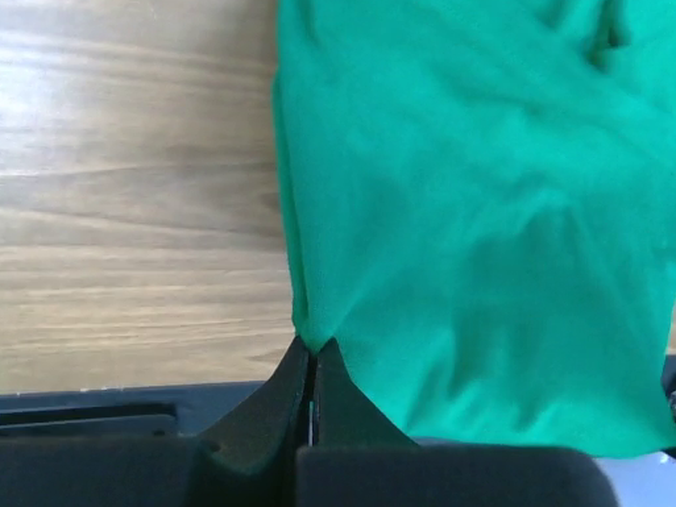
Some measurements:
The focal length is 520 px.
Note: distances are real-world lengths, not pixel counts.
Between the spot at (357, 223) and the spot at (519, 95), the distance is 10 cm.
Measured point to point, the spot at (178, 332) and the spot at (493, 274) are 16 cm apart.
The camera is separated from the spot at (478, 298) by 25 cm.
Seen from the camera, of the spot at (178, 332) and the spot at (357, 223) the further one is the spot at (178, 332).
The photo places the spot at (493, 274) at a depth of 25 cm.
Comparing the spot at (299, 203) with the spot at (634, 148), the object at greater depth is the spot at (634, 148).
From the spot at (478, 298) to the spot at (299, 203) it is 10 cm.
